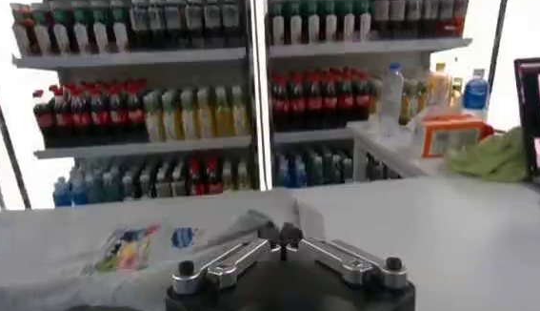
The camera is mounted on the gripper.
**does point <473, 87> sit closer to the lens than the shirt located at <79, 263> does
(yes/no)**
no

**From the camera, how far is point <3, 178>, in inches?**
76.9in

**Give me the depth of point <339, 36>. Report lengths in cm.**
133.9cm

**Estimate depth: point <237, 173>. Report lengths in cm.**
144.7cm

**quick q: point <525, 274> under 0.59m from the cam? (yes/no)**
yes

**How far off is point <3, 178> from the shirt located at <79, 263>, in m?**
2.073m

